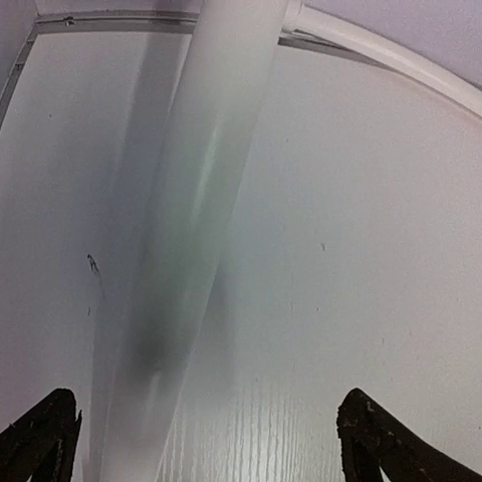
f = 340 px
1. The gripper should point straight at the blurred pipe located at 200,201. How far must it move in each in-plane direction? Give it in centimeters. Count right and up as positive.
(-0.8, 1.4)
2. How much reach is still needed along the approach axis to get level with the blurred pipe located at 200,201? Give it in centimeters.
13.9
